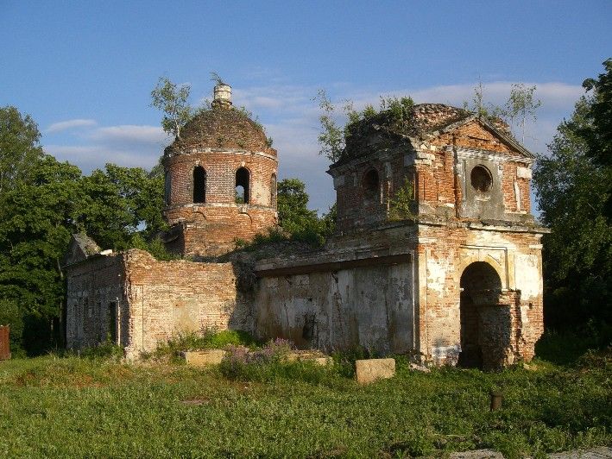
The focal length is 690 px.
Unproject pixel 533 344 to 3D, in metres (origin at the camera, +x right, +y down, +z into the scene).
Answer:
(5.13, 2.61, 15.71)

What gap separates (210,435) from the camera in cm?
839

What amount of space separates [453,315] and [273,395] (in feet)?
15.1

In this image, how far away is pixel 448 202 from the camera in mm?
15205

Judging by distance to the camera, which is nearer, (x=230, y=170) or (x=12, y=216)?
(x=230, y=170)

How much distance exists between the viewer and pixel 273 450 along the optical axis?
7496mm

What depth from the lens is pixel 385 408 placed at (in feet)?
33.2

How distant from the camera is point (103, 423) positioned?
9.33 metres

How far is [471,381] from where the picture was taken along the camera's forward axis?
13.2 metres

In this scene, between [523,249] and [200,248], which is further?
[200,248]

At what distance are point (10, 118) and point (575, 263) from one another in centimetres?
2730

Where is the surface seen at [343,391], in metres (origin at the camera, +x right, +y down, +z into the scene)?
(0.69, 2.93, 12.57)

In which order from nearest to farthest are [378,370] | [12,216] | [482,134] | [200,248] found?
[378,370], [482,134], [200,248], [12,216]

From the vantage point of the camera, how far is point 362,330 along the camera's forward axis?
50.9 ft

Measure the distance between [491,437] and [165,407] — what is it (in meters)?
5.00

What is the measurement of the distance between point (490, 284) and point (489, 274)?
231 millimetres

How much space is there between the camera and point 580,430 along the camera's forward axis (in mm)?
8158

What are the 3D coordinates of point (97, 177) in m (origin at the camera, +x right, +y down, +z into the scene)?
(-8.17, -2.04, 27.15)

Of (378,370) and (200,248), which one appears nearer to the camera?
(378,370)

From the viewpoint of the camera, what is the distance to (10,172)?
33241 millimetres

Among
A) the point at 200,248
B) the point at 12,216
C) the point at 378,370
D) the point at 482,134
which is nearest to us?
the point at 378,370

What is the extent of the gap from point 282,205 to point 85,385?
1885cm

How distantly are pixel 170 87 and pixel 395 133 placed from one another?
12.3 m
